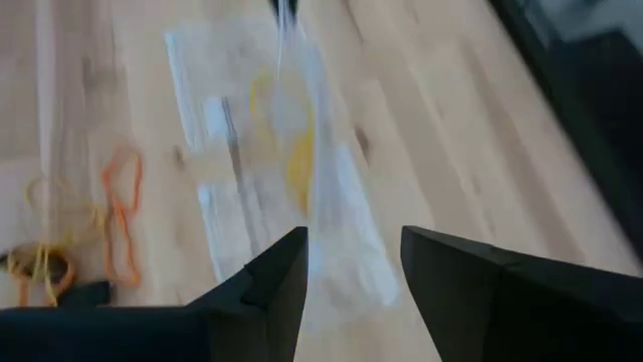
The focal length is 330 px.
The bag at column 300, row 151 to point column 418, row 39, how far? Roughly is fine. Roughly 20 centimeters
Pick the farther one: point column 608, row 80 or point column 272, row 99. Point column 608, row 80
Give an estimate of the distance between point column 466, row 134 and point column 504, row 202. Roughly is fine. Roughly 8 centimeters
Kindly provide the distance between point column 608, row 80 and point column 32, row 110. Roughly is fine. Roughly 84 centimeters
Work out how far the bag at column 300, row 151 is from the camera's viewpoint. Roughly is fine. Roughly 33 centimeters
Range to point column 427, row 143? Roughly is fine. Roughly 34 centimeters
Is point column 418, row 39 further away from the camera than point column 504, row 202? True or false? True
